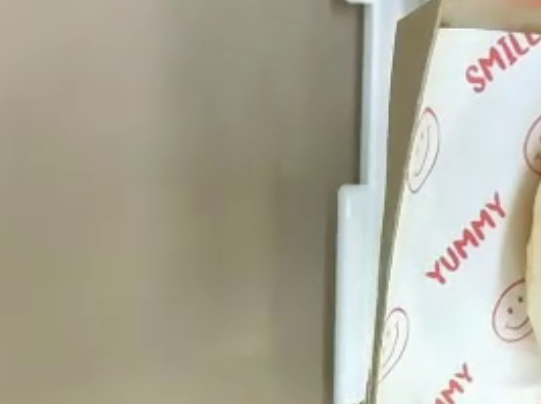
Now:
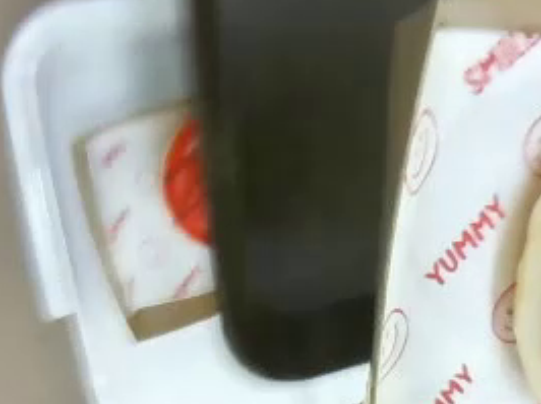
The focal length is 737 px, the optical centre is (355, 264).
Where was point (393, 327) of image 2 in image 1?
moved
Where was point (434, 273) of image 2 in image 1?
moved
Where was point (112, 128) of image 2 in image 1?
out of view
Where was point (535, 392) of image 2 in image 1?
moved
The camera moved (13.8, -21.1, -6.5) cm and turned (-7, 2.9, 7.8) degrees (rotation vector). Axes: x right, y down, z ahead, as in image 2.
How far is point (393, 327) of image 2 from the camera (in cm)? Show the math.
In image 1: it moved, so can't triangulate
Depth by eye ≈ 16.1 cm
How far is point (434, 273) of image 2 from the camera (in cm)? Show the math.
In image 1: it moved, so can't triangulate
Depth by eye ≈ 16.2 cm
